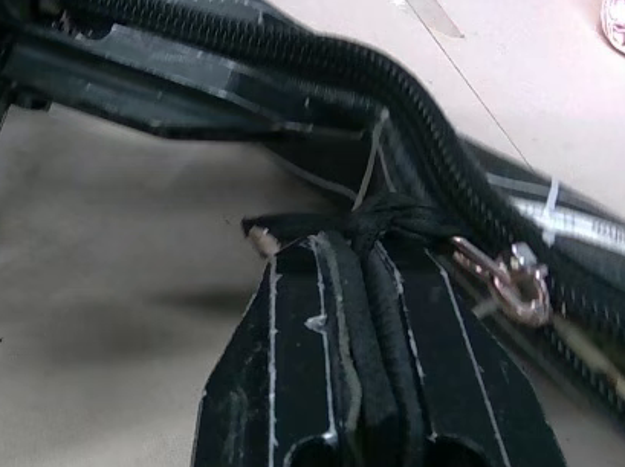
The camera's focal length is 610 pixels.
> Can you see whether point column 200, row 217 or point column 388, row 206 is farther from the camera?
point column 200, row 217
> Need to know if point column 511, row 377 is further from the camera than point column 477, row 290. Reply YES or NO.
NO.
> Tell me: point column 210, row 392 or point column 141, row 193, which is nearer the camera?
point column 210, row 392
